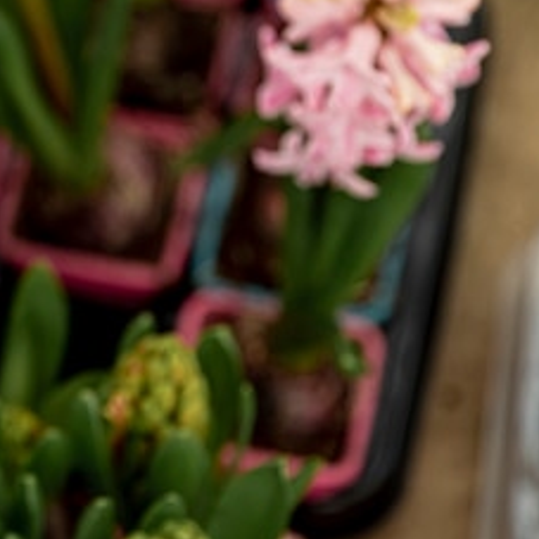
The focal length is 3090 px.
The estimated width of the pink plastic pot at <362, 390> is 86 mm.
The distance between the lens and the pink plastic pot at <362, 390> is 1141 mm.
